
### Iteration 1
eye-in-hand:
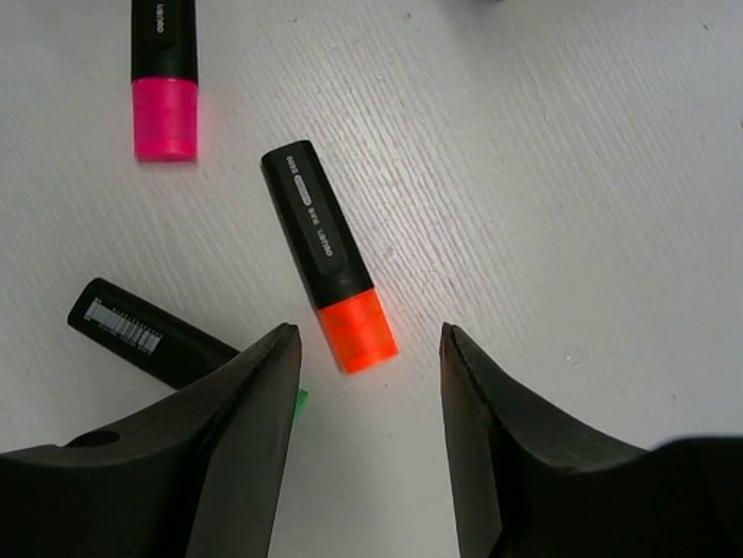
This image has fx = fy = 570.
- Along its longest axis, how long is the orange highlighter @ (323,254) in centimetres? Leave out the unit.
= 10.5

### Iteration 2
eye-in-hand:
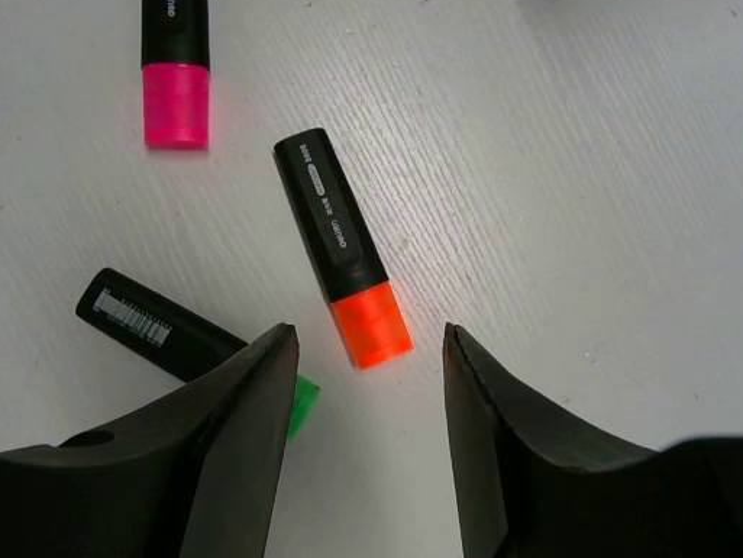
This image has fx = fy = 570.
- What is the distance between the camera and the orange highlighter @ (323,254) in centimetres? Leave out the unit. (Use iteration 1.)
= 24.9
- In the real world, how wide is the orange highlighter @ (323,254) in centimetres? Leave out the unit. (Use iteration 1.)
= 2.8
